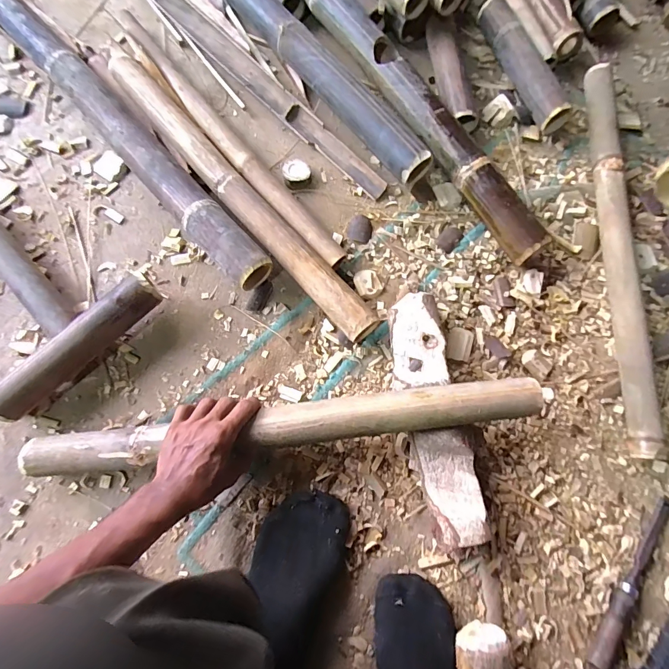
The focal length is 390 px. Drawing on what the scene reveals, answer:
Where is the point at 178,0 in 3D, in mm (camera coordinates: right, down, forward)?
(-296, -633, 744)

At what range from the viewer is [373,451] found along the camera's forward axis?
558 mm

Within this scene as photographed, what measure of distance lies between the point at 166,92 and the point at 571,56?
74.5cm

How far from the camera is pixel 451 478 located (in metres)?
0.508

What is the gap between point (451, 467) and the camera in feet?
1.689

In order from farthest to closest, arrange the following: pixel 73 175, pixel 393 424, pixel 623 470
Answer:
1. pixel 73 175
2. pixel 623 470
3. pixel 393 424

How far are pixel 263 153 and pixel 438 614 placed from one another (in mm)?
743

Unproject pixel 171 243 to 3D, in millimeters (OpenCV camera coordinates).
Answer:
(-265, -148, 638)

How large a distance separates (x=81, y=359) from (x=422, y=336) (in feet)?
1.582

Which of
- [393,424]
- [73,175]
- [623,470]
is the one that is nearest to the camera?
[393,424]

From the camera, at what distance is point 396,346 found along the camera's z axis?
22.25 inches

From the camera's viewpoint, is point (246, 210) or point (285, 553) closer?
point (285, 553)

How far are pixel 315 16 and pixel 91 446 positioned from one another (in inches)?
32.22

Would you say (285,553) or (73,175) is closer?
(285,553)

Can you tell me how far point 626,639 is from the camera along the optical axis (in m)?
0.500

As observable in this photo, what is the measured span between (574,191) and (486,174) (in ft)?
0.587

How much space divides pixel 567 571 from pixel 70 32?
121.7 centimetres

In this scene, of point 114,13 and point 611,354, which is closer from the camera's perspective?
point 611,354

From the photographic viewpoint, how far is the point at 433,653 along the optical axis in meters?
0.474

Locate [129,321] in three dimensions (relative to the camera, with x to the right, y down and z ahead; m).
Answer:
(-0.291, -0.019, 0.557)

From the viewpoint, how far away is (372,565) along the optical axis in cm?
52.0

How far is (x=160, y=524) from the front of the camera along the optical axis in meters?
0.414

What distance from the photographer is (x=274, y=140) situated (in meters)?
0.696
